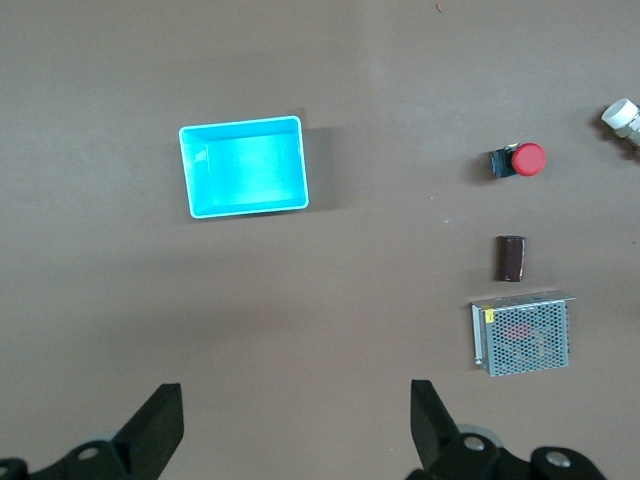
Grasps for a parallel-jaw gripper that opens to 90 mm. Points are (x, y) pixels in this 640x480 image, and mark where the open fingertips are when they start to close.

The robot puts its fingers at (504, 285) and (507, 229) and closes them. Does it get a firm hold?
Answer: Yes

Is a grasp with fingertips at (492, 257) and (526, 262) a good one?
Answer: Yes

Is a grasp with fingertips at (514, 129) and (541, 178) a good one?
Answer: Yes

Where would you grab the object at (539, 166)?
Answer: [[516, 136], [517, 184]]

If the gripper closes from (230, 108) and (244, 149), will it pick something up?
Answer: Yes

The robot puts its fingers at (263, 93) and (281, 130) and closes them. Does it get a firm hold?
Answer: No

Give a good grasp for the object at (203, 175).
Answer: [[225, 108], [237, 149]]

